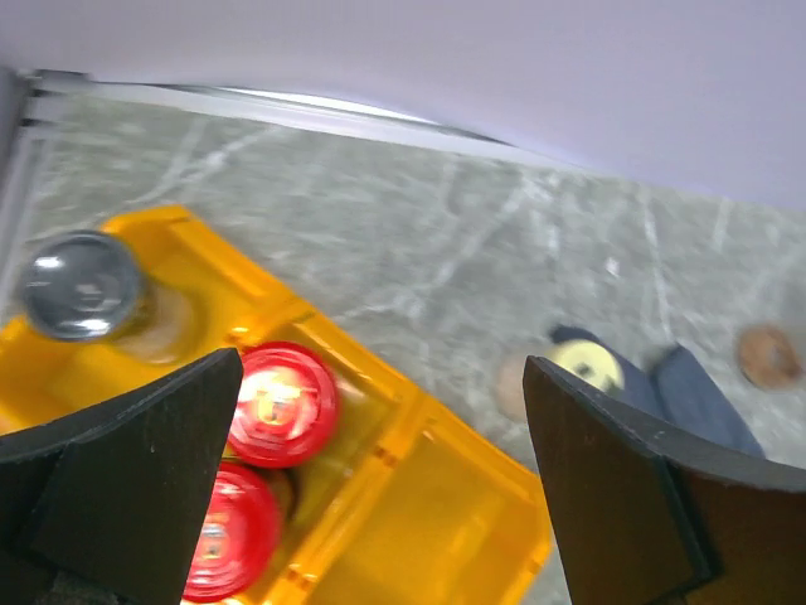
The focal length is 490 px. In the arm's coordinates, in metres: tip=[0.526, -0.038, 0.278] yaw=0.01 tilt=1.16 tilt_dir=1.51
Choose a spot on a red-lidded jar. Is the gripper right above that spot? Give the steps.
Red-lidded jar: at (286, 412)
Where the gripper would land: (346, 413)
Error right in the image ≈ -0.036 m
Error up in the image ≈ -0.008 m
Image right, in the arm's axes = (cos(yaw), sin(yaw)) = (cos(0.01), sin(0.01)) = (1.000, 0.010)
Image up, in the arm's axes = (-sin(yaw), cos(yaw)) = (-0.010, 1.000)
Move = error right · image right + error up · image up = -0.036 · (1.000, 0.010) + (-0.008) · (-0.010, 1.000) = (-0.036, -0.008) m
New position = tip + move = (0.526, -0.038) + (-0.036, -0.008) = (0.490, -0.046) m
Length of the move = √((-0.036)² + (-0.008)²) = 0.037 m
Lined up (within 0.02 m)? 0.037 ≥ 0.02, so no
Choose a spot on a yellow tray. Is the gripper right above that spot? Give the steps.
Yellow tray: at (416, 513)
Where the gripper would land: (346, 413)
Error right in the image ≈ 0.056 m
Error up in the image ≈ -0.076 m
Image right, in the arm's axes = (cos(yaw), sin(yaw)) = (cos(0.01), sin(0.01)) = (1.000, 0.010)
Image up, in the arm's axes = (-sin(yaw), cos(yaw)) = (-0.010, 1.000)
Move = error right · image right + error up · image up = 0.056 · (1.000, 0.010) + (-0.076) · (-0.010, 1.000) = (0.057, -0.075) m
New position = tip + move = (0.526, -0.038) + (0.057, -0.075) = (0.583, -0.113) m
Length of the move = √(0.057² + (-0.075)²) = 0.094 m
Lined up (within 0.02 m)? 0.094 ≥ 0.02, so no
